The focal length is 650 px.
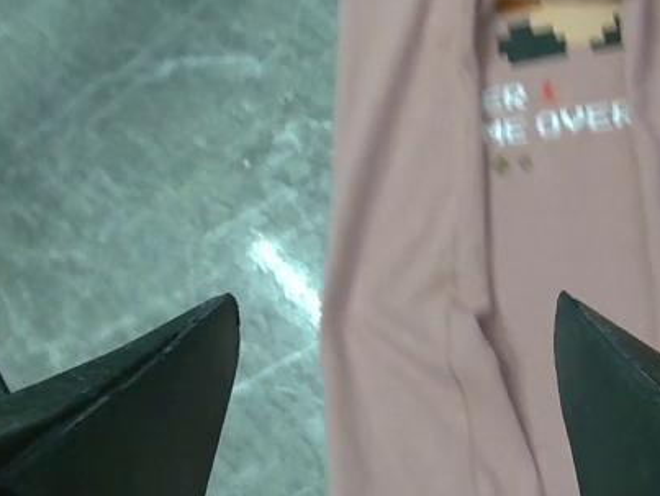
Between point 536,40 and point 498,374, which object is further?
point 536,40

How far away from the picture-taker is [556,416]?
32.3 cm

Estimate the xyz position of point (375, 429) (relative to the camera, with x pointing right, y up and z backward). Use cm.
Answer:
(2.7, -10.4, -37.0)

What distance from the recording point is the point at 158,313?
468mm

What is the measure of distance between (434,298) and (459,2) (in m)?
0.190

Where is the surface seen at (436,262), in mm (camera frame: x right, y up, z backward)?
(62, -9, -372)

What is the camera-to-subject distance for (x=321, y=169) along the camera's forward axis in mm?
426

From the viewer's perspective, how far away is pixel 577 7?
1.183 feet

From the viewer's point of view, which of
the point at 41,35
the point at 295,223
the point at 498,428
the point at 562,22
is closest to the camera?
the point at 498,428

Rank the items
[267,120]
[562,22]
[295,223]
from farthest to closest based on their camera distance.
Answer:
[267,120]
[295,223]
[562,22]

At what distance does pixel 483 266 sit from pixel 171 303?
224 millimetres

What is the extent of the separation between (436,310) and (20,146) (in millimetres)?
406

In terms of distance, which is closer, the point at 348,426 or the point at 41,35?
the point at 348,426

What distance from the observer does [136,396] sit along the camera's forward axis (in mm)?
102

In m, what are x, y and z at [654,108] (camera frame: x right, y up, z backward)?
(0.175, 0.076, -0.328)

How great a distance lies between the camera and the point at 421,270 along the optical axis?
0.376m

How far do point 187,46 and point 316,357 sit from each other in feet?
0.881

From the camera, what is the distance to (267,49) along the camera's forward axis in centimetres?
47.0

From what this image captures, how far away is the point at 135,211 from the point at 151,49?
13.4 cm

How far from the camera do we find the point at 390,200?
1.297 ft

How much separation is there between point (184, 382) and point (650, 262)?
0.893 ft

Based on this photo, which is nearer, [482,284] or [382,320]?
[482,284]

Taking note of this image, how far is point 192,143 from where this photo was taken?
0.486 metres
